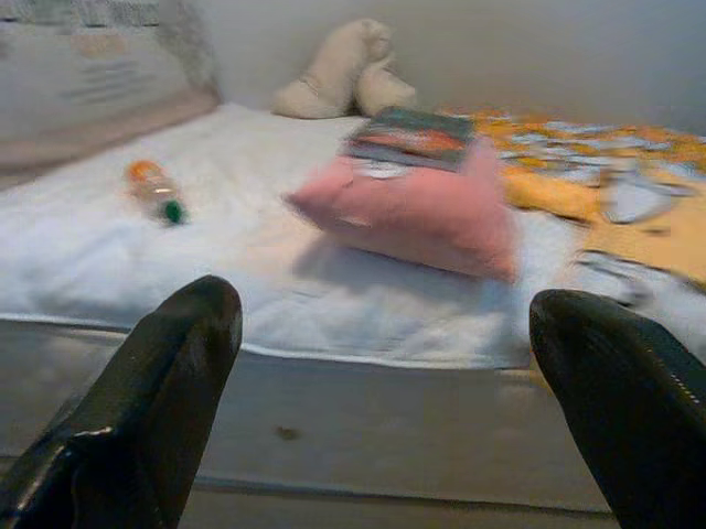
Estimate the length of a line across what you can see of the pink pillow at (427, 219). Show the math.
Physical size: about 21.3 cm
Opposite edges: (327, 232), (506, 209)
Size in pixels = sqrt((506 - 327)^2 + (232 - 209)^2) = 180 px
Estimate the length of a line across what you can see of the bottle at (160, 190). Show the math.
Physical size: about 5.4 cm
Opposite edges: (143, 205), (171, 181)
Size in pixels = sqrt((171 - 143)^2 + (205 - 181)^2) = 37 px
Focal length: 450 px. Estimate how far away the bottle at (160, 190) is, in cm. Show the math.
Distance from the camera = focal length * physical size / size in pixels = 450 * 5.4 / 37 = 65.7 cm
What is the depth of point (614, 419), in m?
0.07
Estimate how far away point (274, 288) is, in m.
0.55
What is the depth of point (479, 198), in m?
0.50
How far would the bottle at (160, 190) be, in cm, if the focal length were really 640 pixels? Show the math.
Distance from the camera = focal length * physical size / size in pixels = 640 * 5.4 / 37 = 93.4 cm
